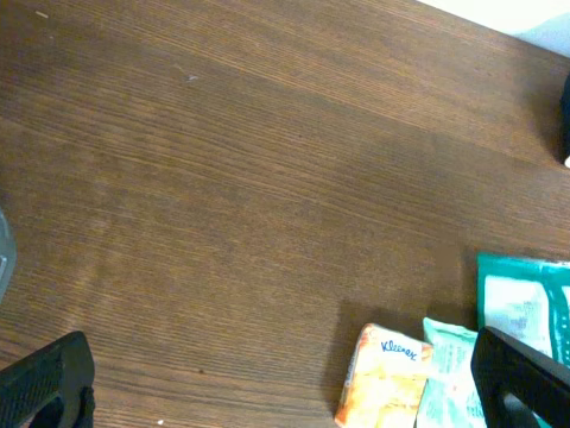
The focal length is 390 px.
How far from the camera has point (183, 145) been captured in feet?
1.026

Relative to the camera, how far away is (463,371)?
12.14 inches

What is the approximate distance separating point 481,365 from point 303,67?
317 millimetres

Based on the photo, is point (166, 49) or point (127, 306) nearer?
point (127, 306)

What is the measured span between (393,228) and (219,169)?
0.159m

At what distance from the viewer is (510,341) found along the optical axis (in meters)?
0.085

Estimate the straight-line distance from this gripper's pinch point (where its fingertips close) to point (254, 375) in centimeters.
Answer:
20.9

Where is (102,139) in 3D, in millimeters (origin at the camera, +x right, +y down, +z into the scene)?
(-142, -58, 298)

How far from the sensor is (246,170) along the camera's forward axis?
0.320 metres

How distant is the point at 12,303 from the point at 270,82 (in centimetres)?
26.2

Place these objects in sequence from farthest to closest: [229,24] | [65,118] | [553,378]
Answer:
[229,24]
[65,118]
[553,378]

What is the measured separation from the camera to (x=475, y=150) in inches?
14.96

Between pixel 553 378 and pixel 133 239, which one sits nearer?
pixel 553 378

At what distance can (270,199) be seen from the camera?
0.319 m

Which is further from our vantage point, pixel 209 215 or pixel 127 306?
pixel 209 215

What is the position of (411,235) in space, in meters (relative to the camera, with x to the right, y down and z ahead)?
(0.112, 0.019, 0.341)

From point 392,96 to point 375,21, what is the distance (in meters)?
0.084

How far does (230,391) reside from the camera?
0.278m

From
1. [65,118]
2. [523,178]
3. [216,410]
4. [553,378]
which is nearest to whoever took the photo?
[553,378]

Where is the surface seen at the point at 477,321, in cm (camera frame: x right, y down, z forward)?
(16.8, 9.4, 33.4)

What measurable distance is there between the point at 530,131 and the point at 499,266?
0.521 feet

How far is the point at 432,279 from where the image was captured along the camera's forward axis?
336 mm

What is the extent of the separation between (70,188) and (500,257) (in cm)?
36.8

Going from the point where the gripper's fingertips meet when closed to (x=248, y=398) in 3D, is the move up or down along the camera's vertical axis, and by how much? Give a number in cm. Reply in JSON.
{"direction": "down", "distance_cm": 10.1}

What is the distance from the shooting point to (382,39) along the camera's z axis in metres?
0.385

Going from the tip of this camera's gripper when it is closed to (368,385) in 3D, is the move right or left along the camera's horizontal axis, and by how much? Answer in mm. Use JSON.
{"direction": "right", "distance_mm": 62}

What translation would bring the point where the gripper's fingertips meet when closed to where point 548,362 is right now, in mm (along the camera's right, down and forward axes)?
(55, -4, -17)
